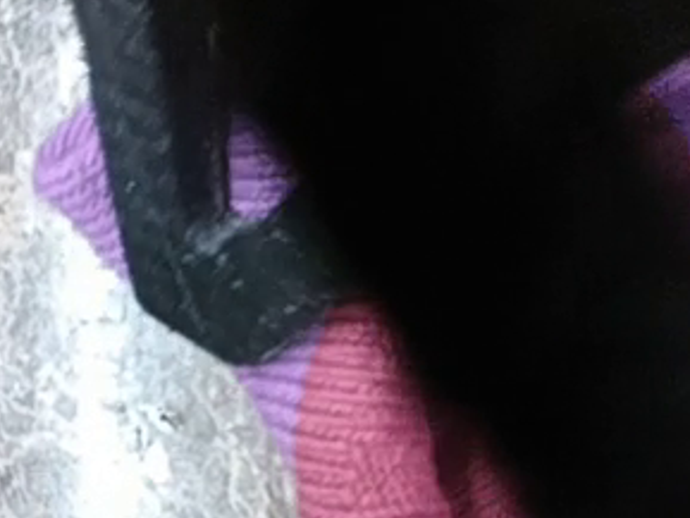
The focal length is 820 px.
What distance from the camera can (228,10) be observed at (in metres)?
0.067

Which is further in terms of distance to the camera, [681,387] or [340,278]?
[681,387]

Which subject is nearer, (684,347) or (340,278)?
(340,278)

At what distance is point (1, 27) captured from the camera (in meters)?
0.122

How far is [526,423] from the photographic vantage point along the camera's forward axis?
9.9 centimetres

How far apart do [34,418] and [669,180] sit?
3.81 inches

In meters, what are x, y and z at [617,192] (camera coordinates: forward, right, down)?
(0.109, 0.038, -0.010)

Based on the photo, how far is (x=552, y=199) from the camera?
0.108 m

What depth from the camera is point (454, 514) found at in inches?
3.31

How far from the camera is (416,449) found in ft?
0.258

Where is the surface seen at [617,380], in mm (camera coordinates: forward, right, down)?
(98, 34, 15)

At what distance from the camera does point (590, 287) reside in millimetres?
105

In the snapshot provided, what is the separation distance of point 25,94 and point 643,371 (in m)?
0.098

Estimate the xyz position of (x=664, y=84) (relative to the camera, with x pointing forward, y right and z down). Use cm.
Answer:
(10.6, 4.4, -2.5)

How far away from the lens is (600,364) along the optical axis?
0.323 ft

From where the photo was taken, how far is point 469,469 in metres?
0.094

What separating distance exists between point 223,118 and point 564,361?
2.11 inches

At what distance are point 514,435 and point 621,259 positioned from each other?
0.095 feet

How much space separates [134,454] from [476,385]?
48mm
